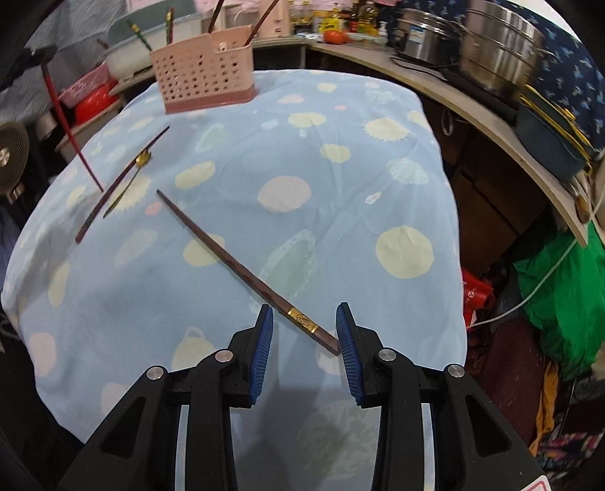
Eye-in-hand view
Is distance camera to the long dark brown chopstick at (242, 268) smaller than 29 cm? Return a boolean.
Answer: true
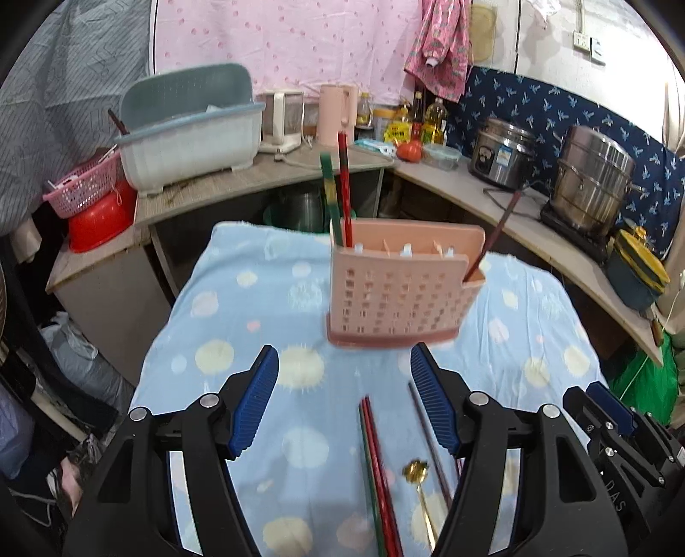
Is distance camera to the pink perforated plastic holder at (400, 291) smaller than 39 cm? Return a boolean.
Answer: true
